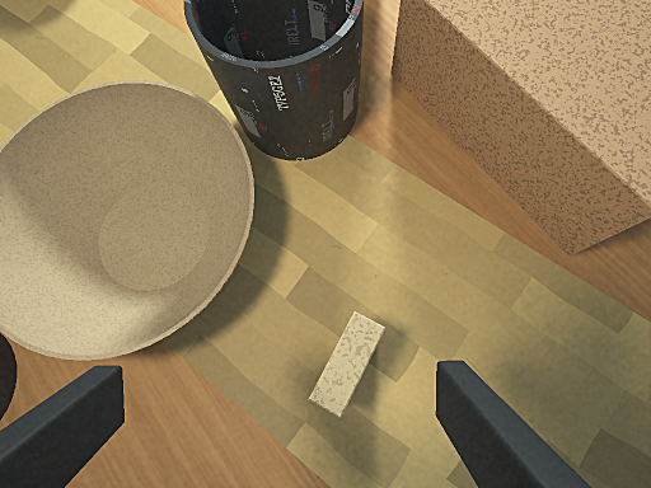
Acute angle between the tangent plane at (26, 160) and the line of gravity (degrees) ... 28
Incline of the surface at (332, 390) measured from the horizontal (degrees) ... 0
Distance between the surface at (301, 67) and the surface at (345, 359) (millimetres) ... 157
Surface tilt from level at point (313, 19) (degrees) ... 88
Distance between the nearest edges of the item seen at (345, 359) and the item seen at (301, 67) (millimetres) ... 131
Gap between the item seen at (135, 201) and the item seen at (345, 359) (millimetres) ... 73
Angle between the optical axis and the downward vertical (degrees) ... 17
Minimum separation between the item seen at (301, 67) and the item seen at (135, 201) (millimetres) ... 11
